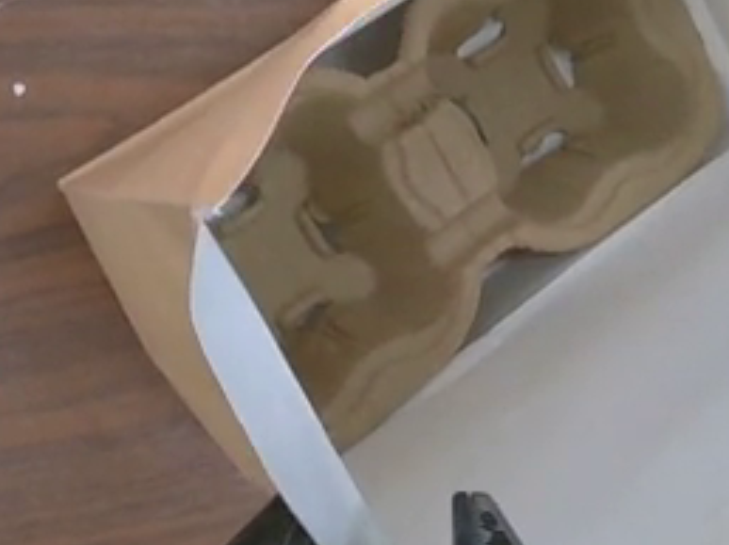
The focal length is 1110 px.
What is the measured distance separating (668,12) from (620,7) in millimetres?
17

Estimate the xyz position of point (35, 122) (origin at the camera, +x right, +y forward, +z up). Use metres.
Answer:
(-0.106, 0.368, 0.048)

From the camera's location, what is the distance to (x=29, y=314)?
371 mm

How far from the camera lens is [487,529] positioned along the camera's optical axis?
12.0cm

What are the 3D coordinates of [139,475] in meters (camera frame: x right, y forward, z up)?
(-0.077, 0.385, -0.071)

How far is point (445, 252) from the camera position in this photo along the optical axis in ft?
1.172

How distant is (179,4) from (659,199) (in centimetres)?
17.8

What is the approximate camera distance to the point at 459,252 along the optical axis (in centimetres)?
35.8

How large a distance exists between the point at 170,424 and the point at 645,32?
21.3 cm

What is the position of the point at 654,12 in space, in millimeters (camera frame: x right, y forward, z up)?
(100, 377, 90)

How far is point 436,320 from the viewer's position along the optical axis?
0.348 meters

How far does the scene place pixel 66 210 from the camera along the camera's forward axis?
0.372 meters

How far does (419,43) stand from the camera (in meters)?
0.366

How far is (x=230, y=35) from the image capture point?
1.255ft

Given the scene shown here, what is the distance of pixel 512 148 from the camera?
1.249 ft
